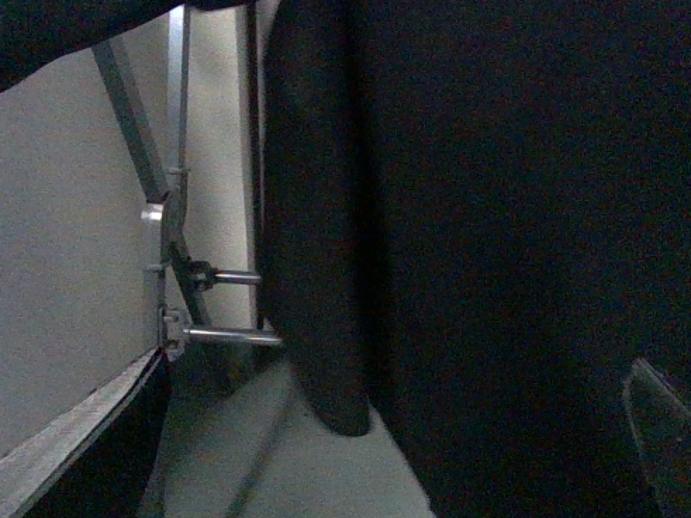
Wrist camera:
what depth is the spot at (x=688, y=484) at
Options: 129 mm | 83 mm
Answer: 83 mm
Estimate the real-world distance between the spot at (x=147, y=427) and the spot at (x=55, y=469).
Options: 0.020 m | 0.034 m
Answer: 0.020 m
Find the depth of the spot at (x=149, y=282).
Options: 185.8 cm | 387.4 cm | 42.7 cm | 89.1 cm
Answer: 89.1 cm
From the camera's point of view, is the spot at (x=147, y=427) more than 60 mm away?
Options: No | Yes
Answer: Yes
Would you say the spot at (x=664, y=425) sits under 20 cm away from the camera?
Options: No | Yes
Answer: Yes
